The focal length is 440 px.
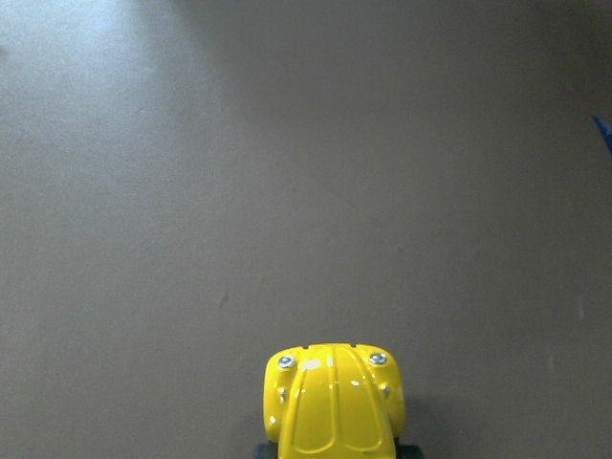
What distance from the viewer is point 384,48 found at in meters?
0.306

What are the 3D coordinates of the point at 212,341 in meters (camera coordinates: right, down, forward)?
(-0.043, 0.051, 0.205)

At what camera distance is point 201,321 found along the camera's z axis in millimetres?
210

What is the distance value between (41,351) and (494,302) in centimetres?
21.4

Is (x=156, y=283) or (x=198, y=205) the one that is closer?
(x=156, y=283)

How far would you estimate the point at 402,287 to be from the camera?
8.69 inches

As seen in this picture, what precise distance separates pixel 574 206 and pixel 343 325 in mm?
149

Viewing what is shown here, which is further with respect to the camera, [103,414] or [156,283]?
[156,283]

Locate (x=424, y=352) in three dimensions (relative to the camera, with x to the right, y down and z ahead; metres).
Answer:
(0.054, 0.056, 0.206)

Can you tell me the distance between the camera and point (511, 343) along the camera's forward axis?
209 millimetres

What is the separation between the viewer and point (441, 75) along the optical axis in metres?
0.295

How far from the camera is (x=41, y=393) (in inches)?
7.57

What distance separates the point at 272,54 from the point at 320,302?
178 millimetres

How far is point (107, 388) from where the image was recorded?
0.194 m

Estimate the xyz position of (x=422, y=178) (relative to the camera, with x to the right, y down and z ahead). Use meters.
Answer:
(0.066, -0.031, 0.253)

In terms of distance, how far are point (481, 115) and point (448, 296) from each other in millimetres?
127

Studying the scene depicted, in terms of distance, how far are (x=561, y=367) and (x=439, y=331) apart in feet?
0.187

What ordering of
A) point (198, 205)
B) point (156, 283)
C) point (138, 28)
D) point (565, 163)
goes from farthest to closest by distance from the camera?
1. point (138, 28)
2. point (565, 163)
3. point (198, 205)
4. point (156, 283)

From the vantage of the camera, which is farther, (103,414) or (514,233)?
(514,233)

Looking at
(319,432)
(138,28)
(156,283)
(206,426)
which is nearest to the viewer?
(319,432)

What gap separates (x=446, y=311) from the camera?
21.5cm

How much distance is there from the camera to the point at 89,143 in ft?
0.847

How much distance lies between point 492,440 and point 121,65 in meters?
0.299
